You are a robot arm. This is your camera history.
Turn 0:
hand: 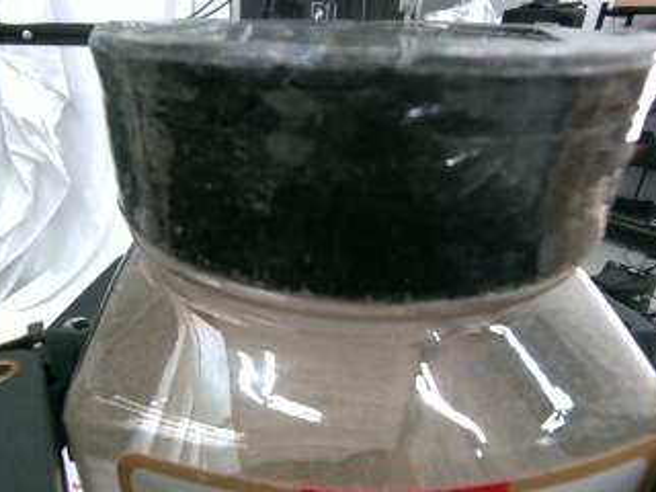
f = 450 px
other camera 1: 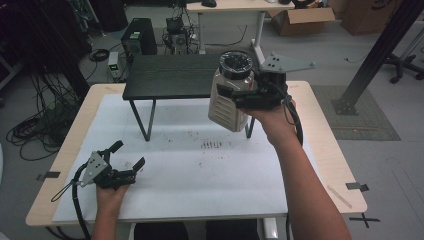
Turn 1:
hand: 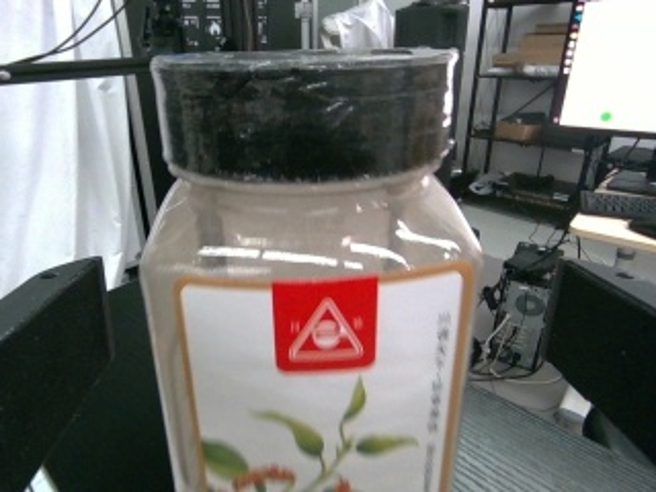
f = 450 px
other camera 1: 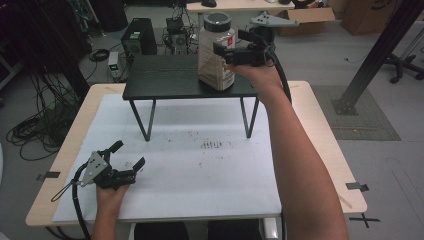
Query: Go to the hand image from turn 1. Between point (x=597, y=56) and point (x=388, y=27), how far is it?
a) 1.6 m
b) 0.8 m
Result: a
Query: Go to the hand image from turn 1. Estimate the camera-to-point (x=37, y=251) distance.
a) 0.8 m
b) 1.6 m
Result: b
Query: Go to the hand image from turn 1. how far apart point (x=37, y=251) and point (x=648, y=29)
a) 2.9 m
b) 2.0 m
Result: b
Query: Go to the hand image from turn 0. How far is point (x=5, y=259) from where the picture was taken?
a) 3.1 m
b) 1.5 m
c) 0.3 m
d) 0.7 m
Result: b
